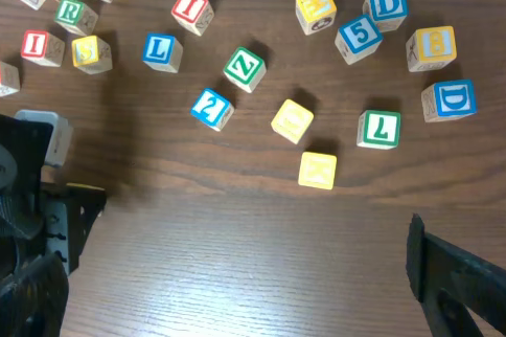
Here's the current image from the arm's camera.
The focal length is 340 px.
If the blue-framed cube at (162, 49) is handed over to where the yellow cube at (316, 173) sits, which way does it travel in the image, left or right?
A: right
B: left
A
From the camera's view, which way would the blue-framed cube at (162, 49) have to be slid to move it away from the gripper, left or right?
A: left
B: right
A
